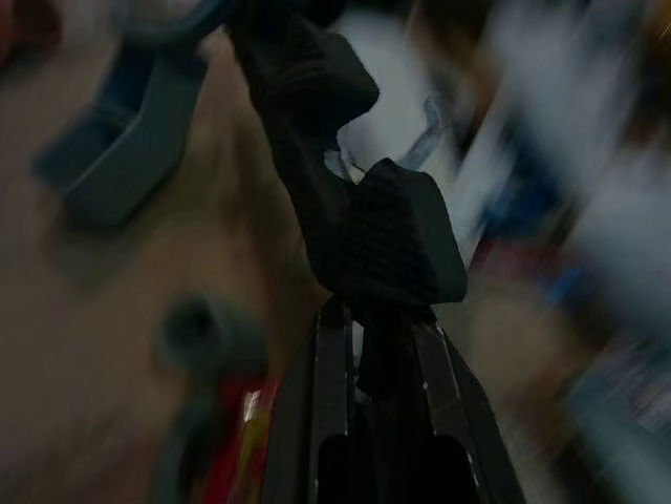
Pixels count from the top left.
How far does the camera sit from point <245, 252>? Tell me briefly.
Maybe 16.8 centimetres.

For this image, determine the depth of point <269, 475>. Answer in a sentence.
It's 6.3 centimetres away.

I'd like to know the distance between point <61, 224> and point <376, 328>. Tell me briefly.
Around 16.4 centimetres.

